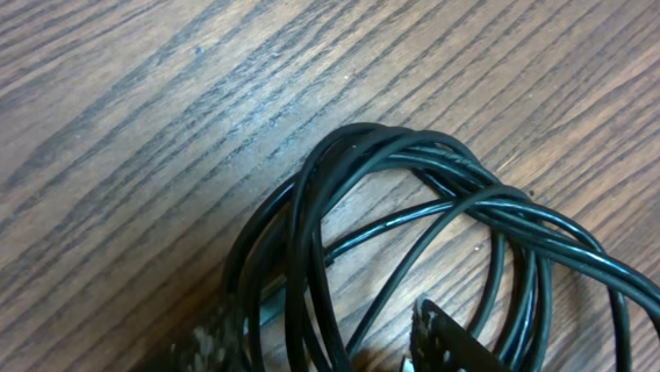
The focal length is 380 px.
Question: Tell me the distance between the camera and the surface at (11, 285). Use centimetres. Reply in plain English.
Answer: It's about 11.6 cm away.

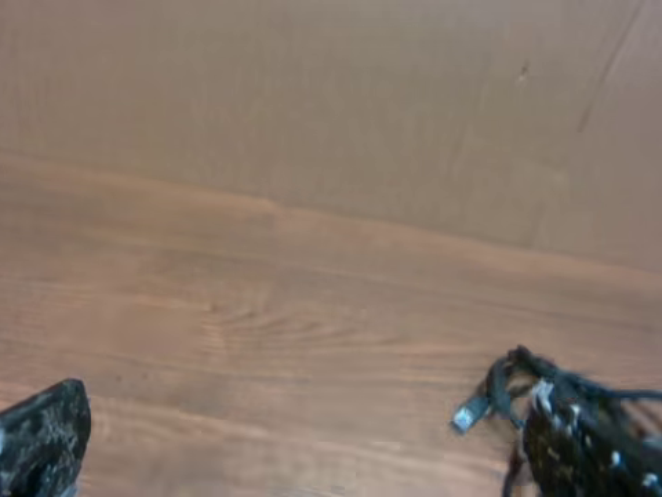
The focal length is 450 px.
Question: Tell me the distance between the camera and the surface at (226, 43). Use centimetres. Reply in plain English.
Answer: It's about 53.6 cm away.

